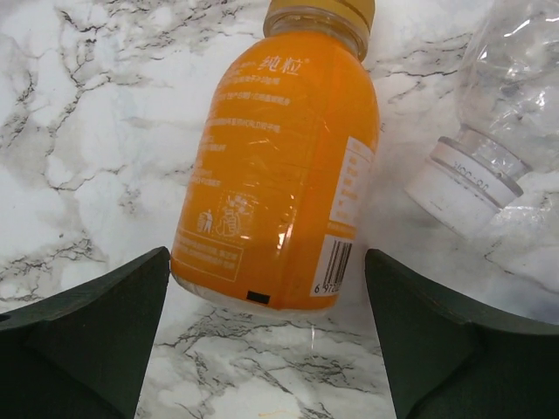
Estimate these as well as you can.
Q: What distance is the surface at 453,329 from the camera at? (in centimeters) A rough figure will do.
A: 7 cm.
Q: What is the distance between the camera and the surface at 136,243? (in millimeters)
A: About 188 mm.
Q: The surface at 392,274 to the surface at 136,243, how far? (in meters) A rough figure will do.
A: I get 0.14 m.
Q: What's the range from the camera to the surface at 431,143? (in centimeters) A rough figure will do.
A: About 14 cm from the camera.
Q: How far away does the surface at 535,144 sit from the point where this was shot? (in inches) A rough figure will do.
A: Somewhere near 4 in.
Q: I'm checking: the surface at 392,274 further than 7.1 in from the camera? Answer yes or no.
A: No
